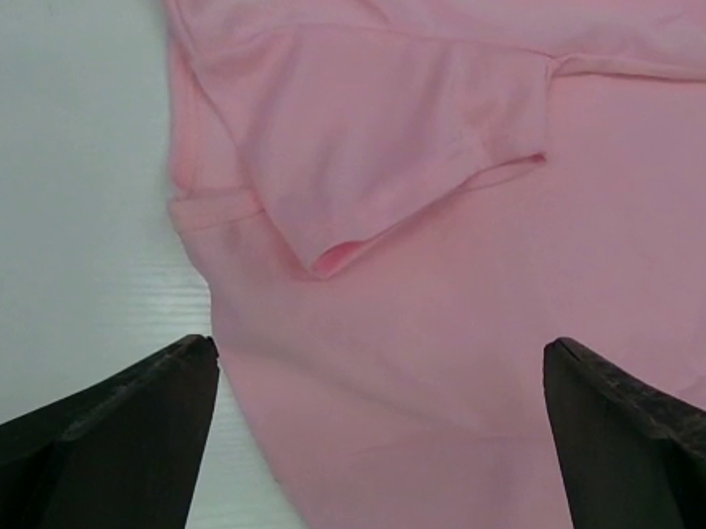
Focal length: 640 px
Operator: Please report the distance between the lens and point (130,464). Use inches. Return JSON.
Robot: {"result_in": 4.2}
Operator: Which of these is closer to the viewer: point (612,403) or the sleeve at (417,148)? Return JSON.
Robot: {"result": "point (612,403)"}
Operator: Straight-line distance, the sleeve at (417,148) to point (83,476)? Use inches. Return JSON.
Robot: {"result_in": 9.6}
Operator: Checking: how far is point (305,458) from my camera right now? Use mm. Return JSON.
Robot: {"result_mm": 292}
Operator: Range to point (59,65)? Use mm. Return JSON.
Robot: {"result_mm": 324}
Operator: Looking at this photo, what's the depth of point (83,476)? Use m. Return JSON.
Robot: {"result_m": 0.092}
